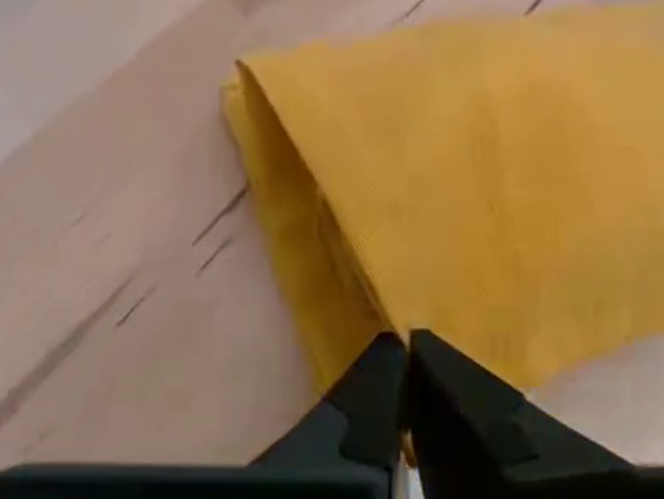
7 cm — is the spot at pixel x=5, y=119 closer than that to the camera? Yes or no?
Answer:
No
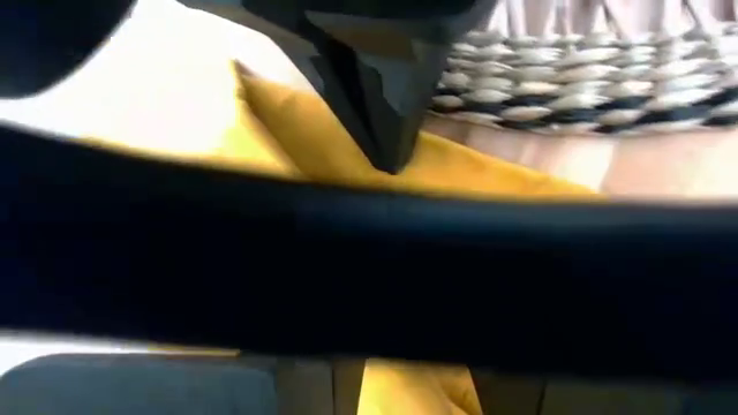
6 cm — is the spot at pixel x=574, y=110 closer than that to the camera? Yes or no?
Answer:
No
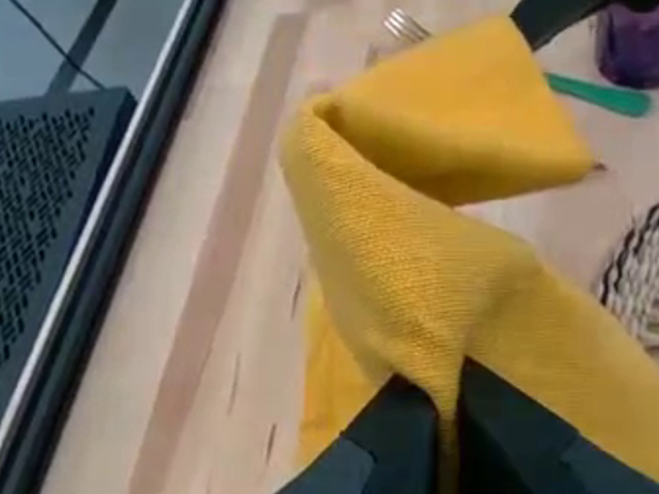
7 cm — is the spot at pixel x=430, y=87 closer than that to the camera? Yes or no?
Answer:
No
